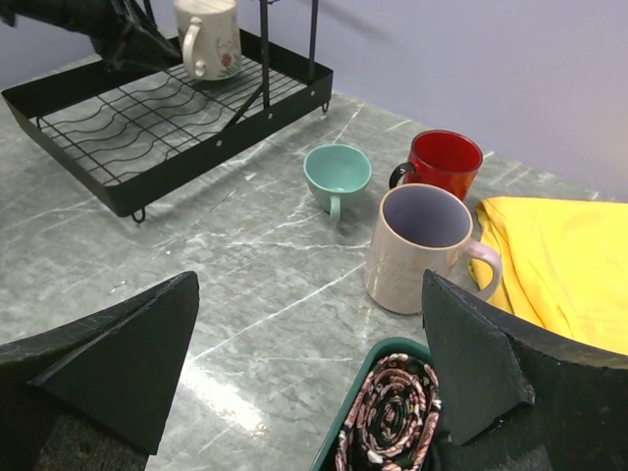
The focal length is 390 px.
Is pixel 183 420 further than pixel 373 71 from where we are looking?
No

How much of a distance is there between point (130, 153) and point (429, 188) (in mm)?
444

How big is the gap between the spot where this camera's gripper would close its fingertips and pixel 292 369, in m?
0.25

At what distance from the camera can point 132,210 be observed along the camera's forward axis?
463mm

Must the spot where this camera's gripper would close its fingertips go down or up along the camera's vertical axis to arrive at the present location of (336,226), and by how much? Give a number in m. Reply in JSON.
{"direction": "up", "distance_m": 0.029}

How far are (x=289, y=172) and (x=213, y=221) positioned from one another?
139 millimetres

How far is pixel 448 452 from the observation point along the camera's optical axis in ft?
0.90

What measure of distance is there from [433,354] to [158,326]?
8.9 cm

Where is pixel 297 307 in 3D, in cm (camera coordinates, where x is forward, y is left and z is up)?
(41.9, 2.6, -8.0)

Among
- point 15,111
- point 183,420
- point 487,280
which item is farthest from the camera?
point 15,111

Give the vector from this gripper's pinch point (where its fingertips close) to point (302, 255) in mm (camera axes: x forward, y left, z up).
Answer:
(317, 17, -7)

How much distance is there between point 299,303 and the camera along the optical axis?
0.42 m

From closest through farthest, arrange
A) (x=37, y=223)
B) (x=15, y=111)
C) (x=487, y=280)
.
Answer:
(x=487, y=280)
(x=37, y=223)
(x=15, y=111)

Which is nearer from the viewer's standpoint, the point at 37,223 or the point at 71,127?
the point at 37,223

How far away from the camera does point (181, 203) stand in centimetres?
51.3

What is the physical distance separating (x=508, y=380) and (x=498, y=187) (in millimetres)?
552

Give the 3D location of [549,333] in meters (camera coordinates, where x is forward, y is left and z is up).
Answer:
(0.087, -0.052, -0.023)

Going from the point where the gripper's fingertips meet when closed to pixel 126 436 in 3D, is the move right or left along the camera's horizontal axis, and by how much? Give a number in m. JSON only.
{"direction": "left", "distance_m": 0.043}

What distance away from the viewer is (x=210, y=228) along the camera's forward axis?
488mm

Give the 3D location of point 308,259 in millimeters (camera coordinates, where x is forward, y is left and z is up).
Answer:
(463, 15, -30)

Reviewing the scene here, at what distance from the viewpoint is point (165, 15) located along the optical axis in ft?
2.83

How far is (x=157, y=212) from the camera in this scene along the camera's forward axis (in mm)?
499

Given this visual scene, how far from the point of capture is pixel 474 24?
538mm

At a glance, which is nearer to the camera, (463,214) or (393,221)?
(463,214)

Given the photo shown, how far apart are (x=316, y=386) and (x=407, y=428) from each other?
3.84 inches

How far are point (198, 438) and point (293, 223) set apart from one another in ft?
0.87

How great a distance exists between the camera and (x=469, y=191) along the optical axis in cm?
56.0
